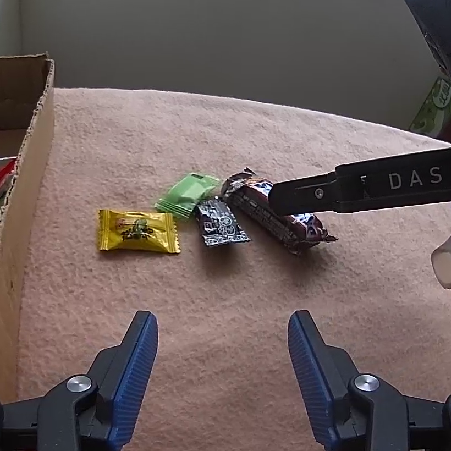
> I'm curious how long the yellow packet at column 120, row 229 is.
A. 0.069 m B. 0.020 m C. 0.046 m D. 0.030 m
C. 0.046 m
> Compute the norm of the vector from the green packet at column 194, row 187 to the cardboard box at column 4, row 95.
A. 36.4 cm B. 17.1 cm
B. 17.1 cm
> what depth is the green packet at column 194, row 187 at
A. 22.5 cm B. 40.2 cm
A. 22.5 cm
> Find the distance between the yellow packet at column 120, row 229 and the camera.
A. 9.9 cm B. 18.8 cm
B. 18.8 cm
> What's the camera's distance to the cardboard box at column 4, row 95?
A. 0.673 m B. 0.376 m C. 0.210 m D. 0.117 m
C. 0.210 m
